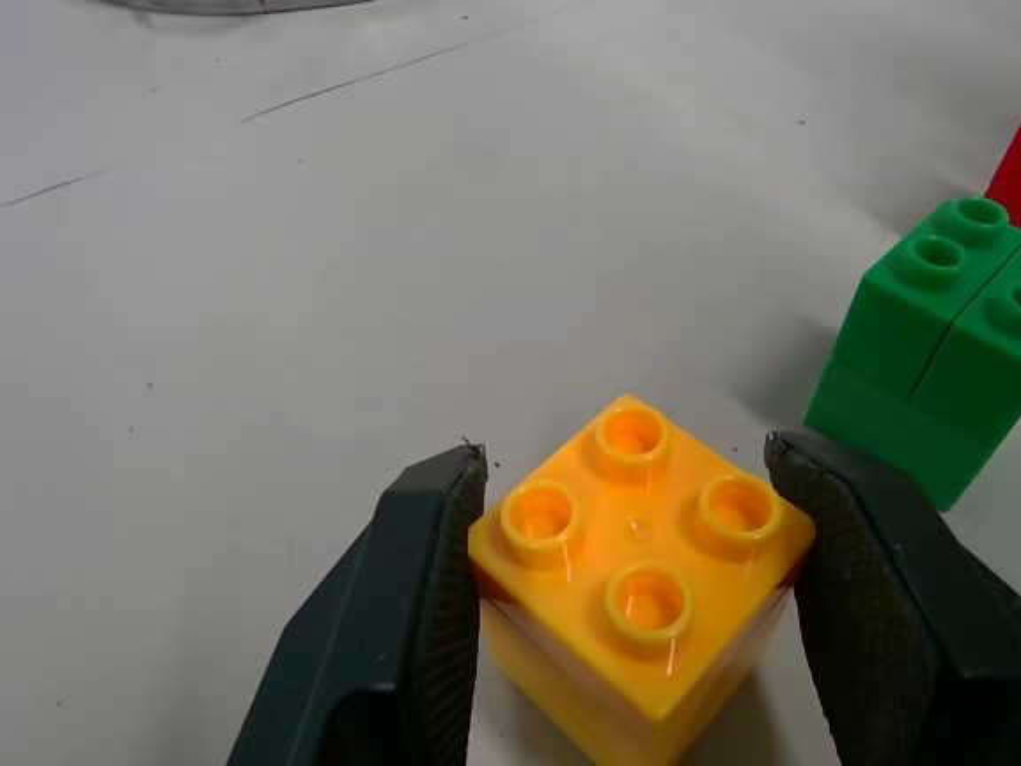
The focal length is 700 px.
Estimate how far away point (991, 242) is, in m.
0.111
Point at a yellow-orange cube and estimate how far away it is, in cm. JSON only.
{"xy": [635, 562], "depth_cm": 7.8}
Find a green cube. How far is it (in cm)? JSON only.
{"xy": [924, 282], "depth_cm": 10.4}
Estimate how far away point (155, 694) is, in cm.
10.0
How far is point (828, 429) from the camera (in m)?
0.128
